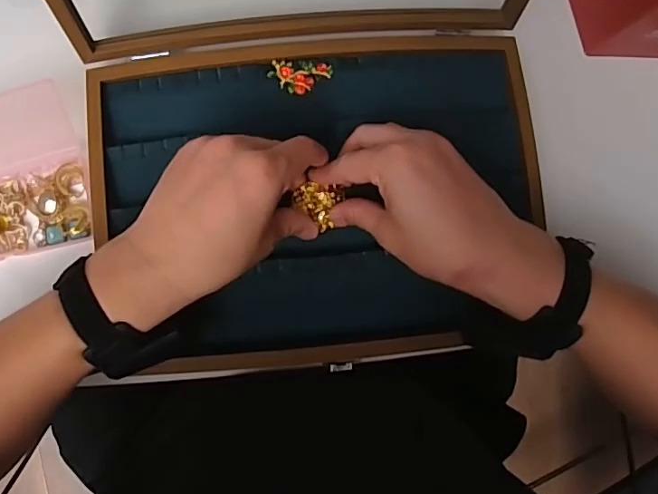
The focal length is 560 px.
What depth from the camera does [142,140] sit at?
411mm

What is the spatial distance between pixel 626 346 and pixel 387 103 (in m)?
0.25

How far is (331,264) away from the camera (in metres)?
0.41

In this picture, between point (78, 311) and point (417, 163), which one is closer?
point (78, 311)

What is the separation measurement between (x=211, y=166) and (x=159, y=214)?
0.144ft

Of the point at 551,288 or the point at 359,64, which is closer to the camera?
the point at 551,288

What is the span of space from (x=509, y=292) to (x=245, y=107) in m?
0.24

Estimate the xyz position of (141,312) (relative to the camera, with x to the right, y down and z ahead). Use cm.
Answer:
(-10.8, 3.8, 30.8)

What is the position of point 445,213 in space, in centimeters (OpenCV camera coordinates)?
(7.0, -2.0, 32.6)

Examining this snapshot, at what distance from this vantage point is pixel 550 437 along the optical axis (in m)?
1.15

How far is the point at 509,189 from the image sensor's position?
16.95 inches

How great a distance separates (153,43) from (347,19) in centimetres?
15.0

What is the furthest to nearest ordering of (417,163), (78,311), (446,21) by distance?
1. (446,21)
2. (417,163)
3. (78,311)

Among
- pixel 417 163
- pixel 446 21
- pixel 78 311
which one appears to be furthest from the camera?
pixel 446 21

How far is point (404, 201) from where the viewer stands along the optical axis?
1.096 feet

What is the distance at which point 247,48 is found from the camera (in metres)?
0.41

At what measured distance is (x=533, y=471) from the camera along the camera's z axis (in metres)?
1.17

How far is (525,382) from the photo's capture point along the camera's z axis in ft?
3.85

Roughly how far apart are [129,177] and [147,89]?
72 millimetres

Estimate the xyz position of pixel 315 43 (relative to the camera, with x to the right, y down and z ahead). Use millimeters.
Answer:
(-7, -158, 414)

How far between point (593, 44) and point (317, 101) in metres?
0.27

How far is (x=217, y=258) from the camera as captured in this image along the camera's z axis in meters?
0.32
